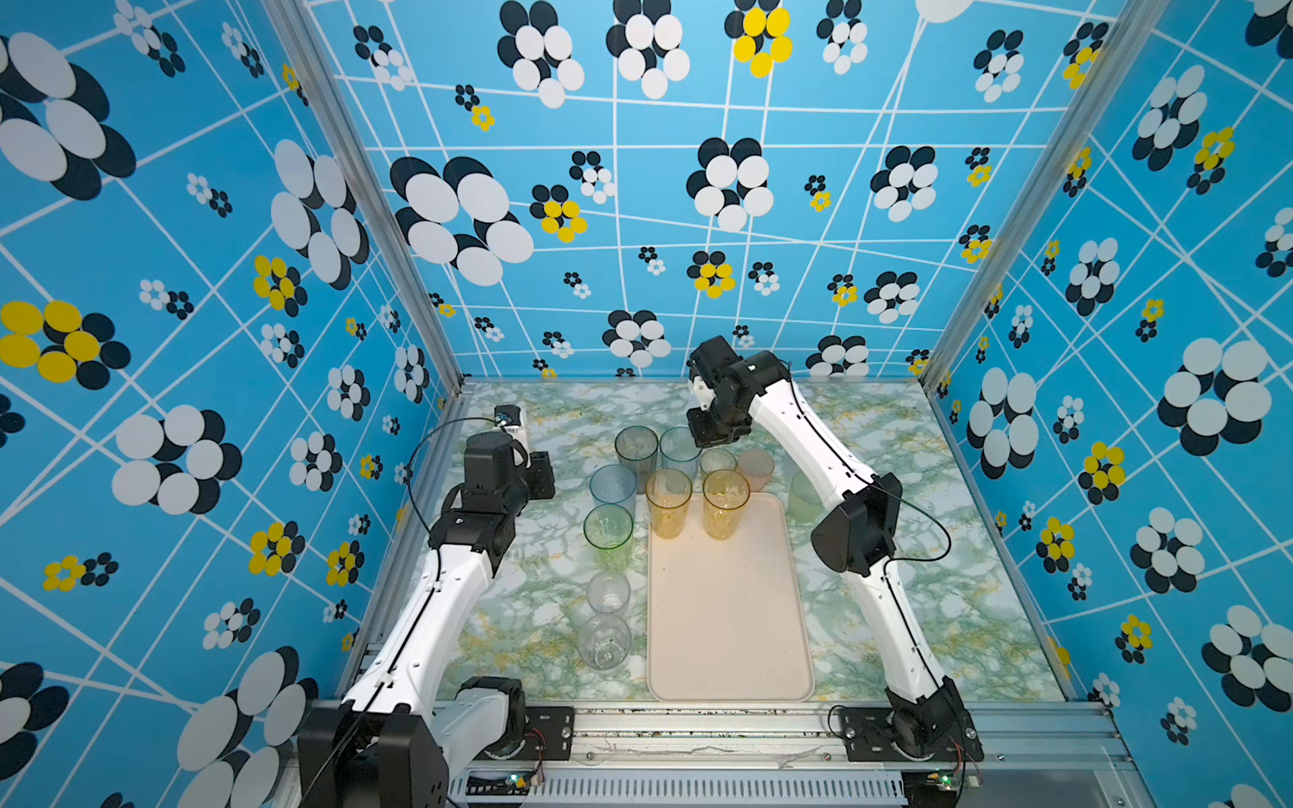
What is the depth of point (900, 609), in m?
0.642
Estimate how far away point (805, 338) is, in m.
1.186
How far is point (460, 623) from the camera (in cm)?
51.2
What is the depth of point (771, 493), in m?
1.013
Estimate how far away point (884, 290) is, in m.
1.074
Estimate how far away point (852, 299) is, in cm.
109.6
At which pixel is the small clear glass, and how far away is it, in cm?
(607, 591), 89.0 cm
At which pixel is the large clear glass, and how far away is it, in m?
(604, 640), 0.838 m
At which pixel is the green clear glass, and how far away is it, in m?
(607, 529), 0.908 m
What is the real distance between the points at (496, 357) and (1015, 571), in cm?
121.3
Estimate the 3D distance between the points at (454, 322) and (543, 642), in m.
0.727
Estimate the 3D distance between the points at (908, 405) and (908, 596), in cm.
47.5
